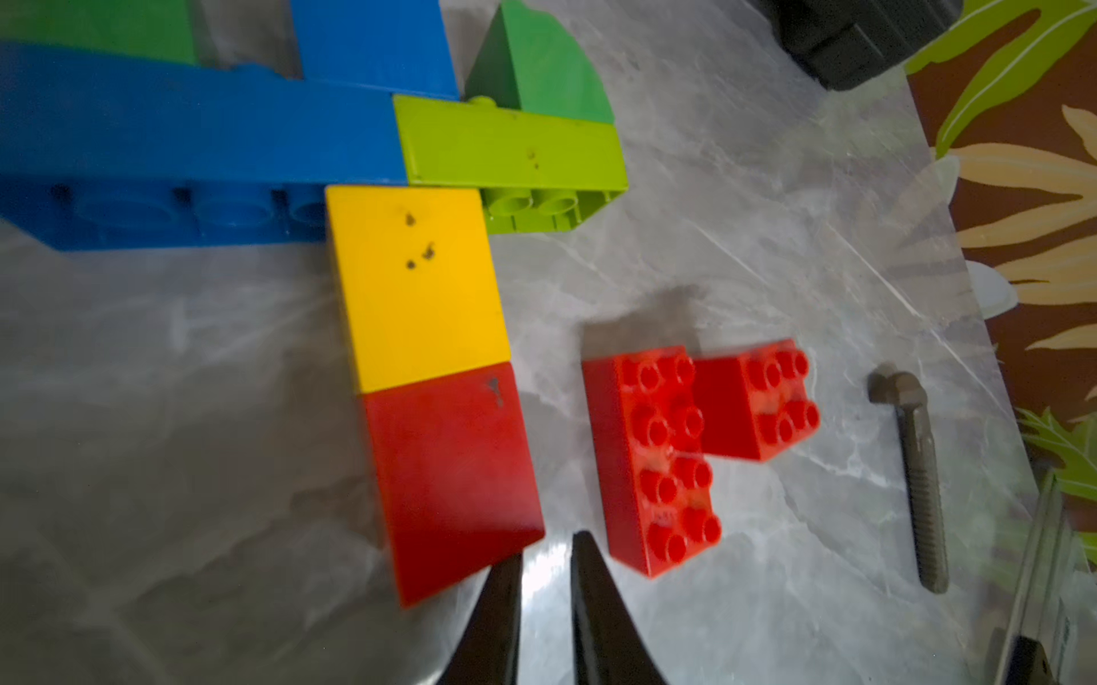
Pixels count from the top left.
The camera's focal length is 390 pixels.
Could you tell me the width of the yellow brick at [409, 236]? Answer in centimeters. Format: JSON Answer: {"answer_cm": 3.1}
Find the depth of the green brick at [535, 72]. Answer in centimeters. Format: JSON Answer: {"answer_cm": 10.2}
